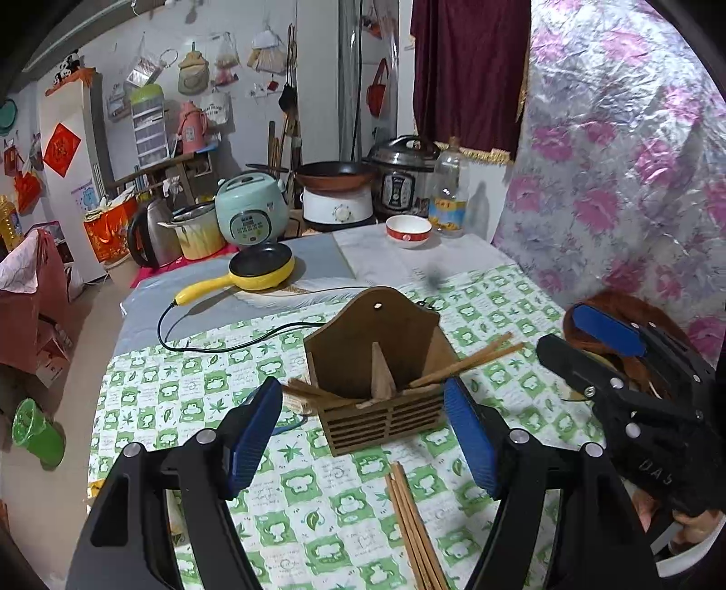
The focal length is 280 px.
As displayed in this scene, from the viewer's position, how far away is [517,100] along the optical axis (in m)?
0.467

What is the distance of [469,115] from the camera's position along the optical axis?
2.230ft

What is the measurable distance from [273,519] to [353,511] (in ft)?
0.309

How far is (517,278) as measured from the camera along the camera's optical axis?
594mm

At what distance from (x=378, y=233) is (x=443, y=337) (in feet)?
1.809

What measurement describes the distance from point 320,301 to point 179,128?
1.751m

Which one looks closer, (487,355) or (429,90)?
(487,355)

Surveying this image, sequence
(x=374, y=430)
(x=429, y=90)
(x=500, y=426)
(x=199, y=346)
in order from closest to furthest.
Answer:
(x=500, y=426)
(x=374, y=430)
(x=199, y=346)
(x=429, y=90)

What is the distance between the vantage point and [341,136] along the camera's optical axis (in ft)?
6.099

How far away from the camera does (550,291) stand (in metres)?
0.636

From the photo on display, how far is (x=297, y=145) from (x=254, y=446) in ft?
7.177

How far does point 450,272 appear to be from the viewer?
62.1 cm

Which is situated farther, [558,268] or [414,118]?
[414,118]

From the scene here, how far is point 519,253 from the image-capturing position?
0.701 metres

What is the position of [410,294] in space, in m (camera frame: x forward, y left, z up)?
(0.545, -0.091, 0.029)

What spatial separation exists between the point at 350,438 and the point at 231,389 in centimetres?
20.7

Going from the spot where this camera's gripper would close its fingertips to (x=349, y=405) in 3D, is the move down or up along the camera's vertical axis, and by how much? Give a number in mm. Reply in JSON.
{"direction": "down", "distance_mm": 54}

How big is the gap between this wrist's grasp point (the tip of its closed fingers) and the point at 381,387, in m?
0.136

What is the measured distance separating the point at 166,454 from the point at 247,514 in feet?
0.885

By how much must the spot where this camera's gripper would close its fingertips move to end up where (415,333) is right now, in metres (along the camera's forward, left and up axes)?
(0.160, -0.054, 0.009)

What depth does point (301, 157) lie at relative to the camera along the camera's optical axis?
188.3cm

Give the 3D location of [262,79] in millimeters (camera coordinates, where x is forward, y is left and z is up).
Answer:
(1458, 771, 1731)

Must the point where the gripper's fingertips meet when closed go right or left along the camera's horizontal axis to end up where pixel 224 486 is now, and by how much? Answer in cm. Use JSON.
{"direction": "left", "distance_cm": 4.1}

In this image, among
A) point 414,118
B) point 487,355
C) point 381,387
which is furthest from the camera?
point 414,118

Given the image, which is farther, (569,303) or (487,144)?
(487,144)

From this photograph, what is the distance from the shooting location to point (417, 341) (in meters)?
0.299

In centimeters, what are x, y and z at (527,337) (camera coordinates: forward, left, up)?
(45.4, -30.3, -5.2)
